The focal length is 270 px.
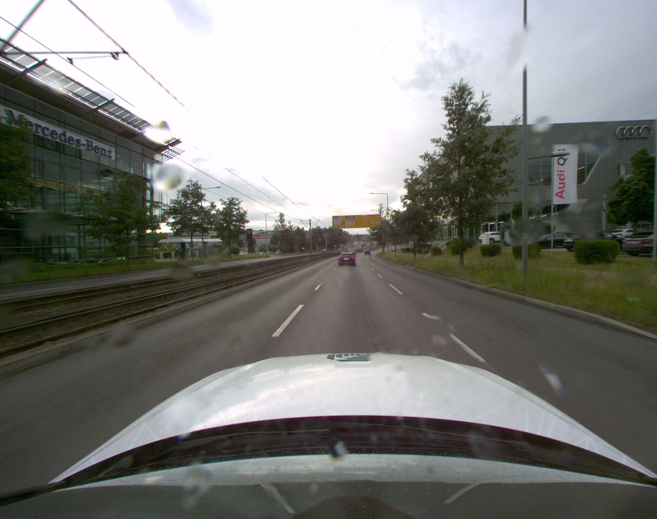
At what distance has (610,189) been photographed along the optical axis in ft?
59.1

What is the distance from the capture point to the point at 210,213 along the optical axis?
129 feet

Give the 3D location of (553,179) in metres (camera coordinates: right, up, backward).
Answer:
(15.30, 5.36, -17.33)

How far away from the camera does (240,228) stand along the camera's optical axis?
50462mm

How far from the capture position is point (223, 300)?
9.05m

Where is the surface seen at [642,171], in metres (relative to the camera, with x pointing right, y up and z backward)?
(20.82, 5.75, -16.46)

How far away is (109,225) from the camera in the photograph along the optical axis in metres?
27.3

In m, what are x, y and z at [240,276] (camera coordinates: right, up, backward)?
(-5.54, -1.06, -17.77)

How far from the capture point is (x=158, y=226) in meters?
28.2

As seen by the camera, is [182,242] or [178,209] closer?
[178,209]

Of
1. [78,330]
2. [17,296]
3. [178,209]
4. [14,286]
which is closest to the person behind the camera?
[78,330]

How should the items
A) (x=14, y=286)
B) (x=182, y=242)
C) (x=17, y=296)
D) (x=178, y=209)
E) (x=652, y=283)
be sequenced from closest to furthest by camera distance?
(x=652, y=283), (x=17, y=296), (x=14, y=286), (x=178, y=209), (x=182, y=242)

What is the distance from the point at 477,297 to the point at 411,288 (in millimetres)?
3028

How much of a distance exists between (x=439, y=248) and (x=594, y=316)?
112 feet

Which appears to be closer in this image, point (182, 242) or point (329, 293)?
point (329, 293)

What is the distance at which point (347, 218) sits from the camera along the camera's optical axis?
55784mm

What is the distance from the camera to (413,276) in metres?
15.8

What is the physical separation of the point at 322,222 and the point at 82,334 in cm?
5195

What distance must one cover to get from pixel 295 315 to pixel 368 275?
10.9 metres

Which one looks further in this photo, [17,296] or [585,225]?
[585,225]

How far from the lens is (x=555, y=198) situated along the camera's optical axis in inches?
692

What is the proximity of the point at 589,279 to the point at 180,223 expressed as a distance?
40086 mm

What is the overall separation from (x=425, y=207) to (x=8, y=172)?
24.5m
